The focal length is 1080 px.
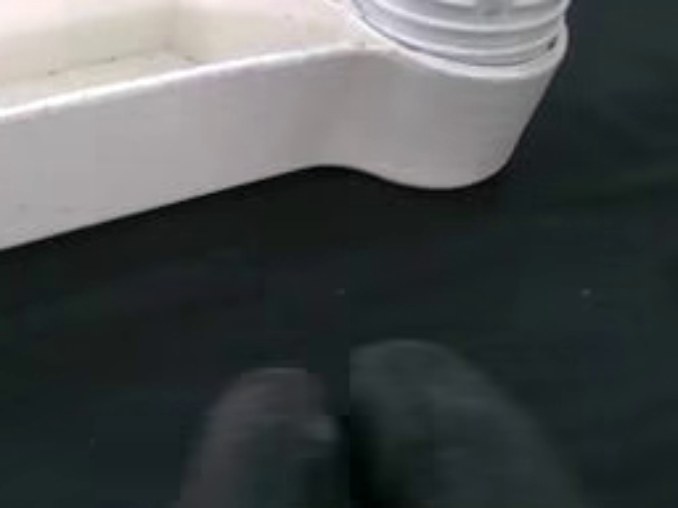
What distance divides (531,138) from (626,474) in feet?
0.336

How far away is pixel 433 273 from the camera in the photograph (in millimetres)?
249

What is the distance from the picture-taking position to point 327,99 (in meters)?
0.245

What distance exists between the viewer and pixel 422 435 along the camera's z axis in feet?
0.255

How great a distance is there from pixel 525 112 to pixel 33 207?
119mm

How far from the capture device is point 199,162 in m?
0.237

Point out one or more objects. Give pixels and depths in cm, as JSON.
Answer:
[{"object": "corner socket", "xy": [454, 125], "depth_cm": 25.5}]

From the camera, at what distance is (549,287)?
25.4 cm

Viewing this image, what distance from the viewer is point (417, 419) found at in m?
0.079

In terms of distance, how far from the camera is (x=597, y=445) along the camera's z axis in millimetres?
226

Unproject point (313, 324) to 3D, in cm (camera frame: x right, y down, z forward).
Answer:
(-0.6, 1.5, 23.1)

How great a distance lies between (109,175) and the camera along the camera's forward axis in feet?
0.741

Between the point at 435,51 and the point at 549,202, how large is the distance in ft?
0.174

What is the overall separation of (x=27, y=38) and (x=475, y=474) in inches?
8.18

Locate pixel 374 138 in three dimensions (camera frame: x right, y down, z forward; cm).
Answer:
(0.8, -2.7, 25.4)

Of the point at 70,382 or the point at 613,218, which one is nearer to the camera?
the point at 70,382

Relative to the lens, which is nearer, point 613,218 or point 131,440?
point 131,440
